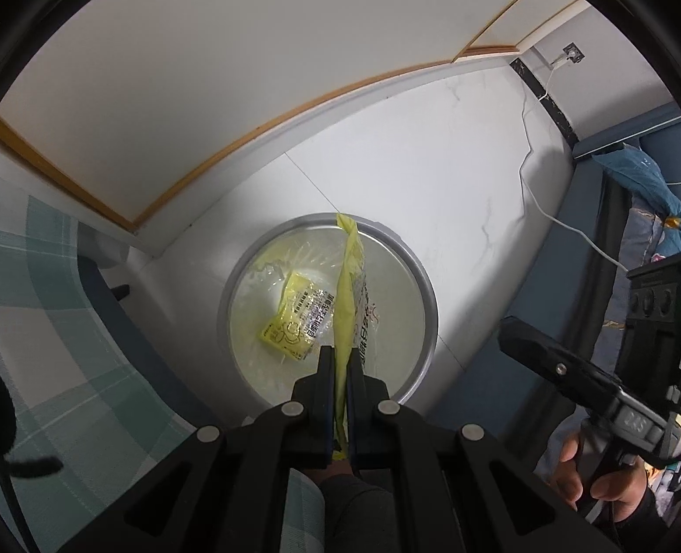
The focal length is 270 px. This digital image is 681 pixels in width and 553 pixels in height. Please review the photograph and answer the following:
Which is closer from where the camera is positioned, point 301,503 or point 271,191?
point 301,503

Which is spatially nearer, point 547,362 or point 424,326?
point 547,362

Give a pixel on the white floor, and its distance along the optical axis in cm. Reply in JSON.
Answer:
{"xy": [448, 167], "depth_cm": 56.2}

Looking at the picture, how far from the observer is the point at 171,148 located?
9.01 inches

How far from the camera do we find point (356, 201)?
0.502m

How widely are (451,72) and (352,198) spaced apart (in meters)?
0.572

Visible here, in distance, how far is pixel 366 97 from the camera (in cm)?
47.7

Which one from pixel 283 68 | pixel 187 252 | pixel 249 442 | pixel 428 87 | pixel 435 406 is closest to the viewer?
pixel 249 442

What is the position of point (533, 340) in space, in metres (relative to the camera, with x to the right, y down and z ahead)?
(0.090, 0.029, 0.099)

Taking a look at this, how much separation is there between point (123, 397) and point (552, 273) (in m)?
0.716

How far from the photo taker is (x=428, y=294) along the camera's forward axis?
0.263 meters

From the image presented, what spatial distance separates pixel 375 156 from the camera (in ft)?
1.716

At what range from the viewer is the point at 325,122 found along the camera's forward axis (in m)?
0.467

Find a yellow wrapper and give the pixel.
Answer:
(349, 294)

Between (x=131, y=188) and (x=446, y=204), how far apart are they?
57.0cm

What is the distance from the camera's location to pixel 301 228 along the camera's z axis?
24.0cm

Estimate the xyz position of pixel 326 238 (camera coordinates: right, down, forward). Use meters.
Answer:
(-0.013, -0.034, 0.244)

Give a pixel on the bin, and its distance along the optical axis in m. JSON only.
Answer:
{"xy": [419, 298], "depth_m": 0.268}

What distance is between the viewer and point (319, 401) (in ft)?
0.252

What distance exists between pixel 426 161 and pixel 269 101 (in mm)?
389
